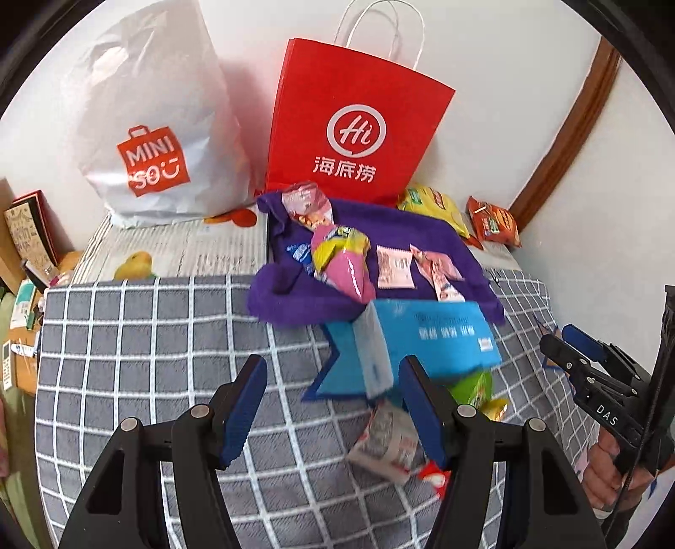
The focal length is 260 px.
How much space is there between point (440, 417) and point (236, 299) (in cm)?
24.0

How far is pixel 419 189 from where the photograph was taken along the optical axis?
1.562ft

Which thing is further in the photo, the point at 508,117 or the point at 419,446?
the point at 508,117

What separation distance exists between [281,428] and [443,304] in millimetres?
207

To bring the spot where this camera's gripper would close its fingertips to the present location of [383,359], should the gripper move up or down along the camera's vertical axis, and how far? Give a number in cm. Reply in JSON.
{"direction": "down", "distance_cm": 2.3}

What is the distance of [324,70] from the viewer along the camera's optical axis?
0.744 ft

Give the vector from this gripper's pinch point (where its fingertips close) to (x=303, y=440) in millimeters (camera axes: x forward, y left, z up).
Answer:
(70, 25, -93)

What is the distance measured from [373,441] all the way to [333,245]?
0.636ft

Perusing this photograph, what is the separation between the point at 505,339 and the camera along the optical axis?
346 mm

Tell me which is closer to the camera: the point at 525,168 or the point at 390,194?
the point at 390,194

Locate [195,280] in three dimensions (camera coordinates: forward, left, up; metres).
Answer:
(0.260, 0.153, 0.015)

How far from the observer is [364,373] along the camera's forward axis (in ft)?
0.83

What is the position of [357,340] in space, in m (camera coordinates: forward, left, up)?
(0.272, -0.027, -0.049)

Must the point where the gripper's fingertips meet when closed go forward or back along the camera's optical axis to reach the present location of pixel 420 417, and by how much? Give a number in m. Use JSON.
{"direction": "back", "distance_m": 0.049}

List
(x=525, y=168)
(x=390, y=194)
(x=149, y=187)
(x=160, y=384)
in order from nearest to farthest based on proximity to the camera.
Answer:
(x=160, y=384), (x=149, y=187), (x=390, y=194), (x=525, y=168)

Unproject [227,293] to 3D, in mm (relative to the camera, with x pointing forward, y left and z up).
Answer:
(265, 114, 0)

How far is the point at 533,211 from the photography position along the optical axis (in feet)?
1.83

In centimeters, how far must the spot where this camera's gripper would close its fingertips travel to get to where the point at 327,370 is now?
12.5

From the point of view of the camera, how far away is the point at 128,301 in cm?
21.7

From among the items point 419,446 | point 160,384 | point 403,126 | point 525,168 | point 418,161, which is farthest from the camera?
point 525,168

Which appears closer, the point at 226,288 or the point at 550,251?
the point at 226,288

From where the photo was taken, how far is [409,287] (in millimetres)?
335

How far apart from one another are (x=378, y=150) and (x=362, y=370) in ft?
0.98

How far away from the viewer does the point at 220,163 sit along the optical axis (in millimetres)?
281

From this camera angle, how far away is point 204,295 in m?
0.26

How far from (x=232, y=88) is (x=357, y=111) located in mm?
199

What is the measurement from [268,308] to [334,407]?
11.5 cm
